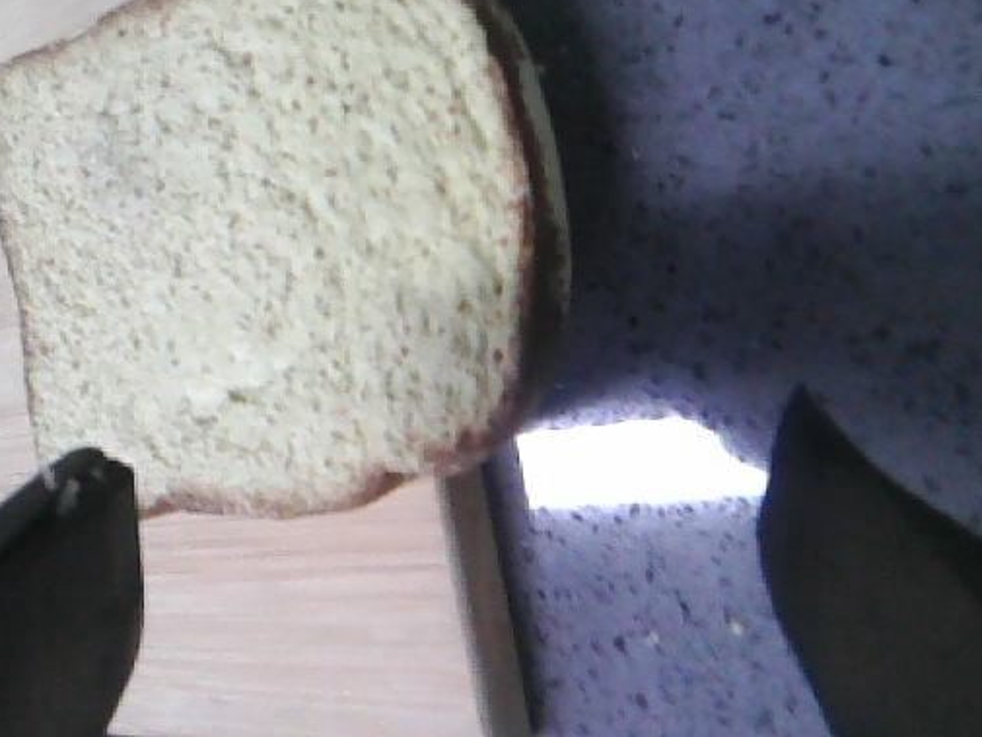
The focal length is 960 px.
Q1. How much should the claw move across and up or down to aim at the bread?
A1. 0.032 m to the left, 0.014 m up

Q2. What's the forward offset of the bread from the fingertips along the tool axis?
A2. 0.080 m

